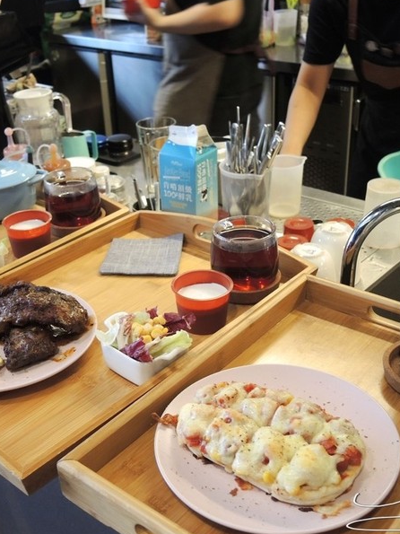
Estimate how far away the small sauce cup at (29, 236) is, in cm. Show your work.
Edge pixels: (6, 233), (51, 217)
Physical span ≈ 6.8 cm
Span in the image = √((51 - 6)² + (233 - 217)²) = 48 px
Focal length ≈ 620 px
Depth = focal length · physical span / span in the image = 620 · 6.8 / 48 = 87.8 cm
